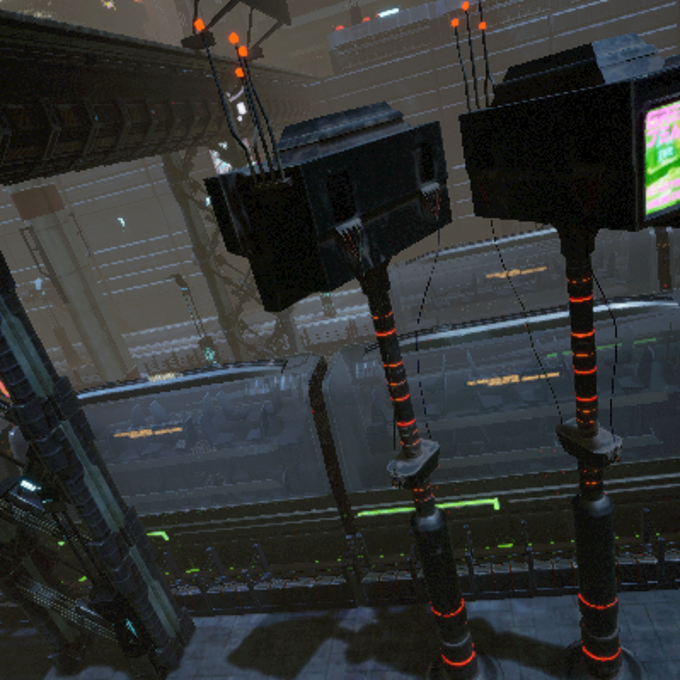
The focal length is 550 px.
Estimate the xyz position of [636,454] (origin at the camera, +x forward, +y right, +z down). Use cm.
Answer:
(1160, 650, 254)

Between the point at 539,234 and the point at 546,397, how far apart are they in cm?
755

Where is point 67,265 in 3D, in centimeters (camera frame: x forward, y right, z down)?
(2477, -1200, -316)

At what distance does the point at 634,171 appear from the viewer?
479cm

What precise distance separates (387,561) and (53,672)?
27.3 ft

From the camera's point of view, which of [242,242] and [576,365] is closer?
[242,242]

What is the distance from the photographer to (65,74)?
10.9 metres

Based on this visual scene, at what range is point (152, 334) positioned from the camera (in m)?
37.8

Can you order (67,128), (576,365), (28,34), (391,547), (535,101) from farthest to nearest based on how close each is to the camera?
1. (391,547)
2. (67,128)
3. (28,34)
4. (576,365)
5. (535,101)

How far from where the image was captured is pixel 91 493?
9999 millimetres

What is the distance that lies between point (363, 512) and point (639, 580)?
19.1 feet

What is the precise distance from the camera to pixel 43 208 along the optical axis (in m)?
24.0

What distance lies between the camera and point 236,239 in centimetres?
582

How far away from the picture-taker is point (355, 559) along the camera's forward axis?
12231 mm

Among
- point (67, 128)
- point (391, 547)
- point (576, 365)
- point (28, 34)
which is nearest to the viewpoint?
point (576, 365)

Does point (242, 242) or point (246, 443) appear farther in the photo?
point (246, 443)

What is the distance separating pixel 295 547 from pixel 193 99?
13640mm

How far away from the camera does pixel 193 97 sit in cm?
1736

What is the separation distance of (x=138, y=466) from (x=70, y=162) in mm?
6936

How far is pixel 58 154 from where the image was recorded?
37.3ft

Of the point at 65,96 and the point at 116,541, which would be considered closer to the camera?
the point at 116,541

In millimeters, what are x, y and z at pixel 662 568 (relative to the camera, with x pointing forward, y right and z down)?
(10033, 6239, 4446)

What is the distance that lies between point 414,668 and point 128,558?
237 inches
